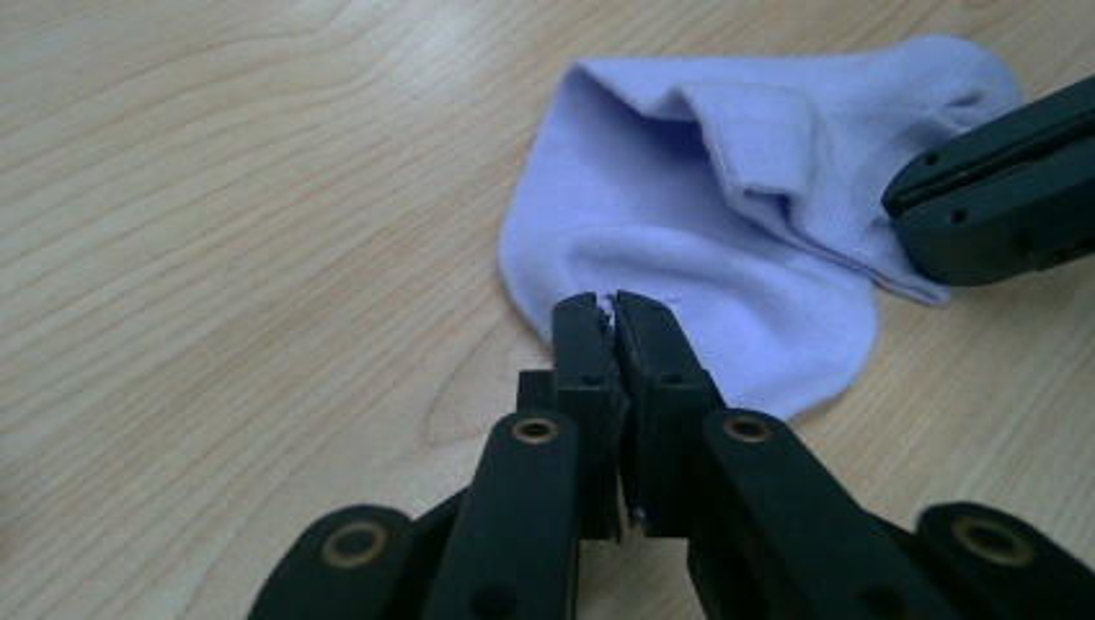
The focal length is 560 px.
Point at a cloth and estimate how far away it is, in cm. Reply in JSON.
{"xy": [770, 223], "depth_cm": 12.0}
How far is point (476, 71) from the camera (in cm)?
15.6
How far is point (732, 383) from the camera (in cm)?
9.9
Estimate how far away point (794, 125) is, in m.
0.115
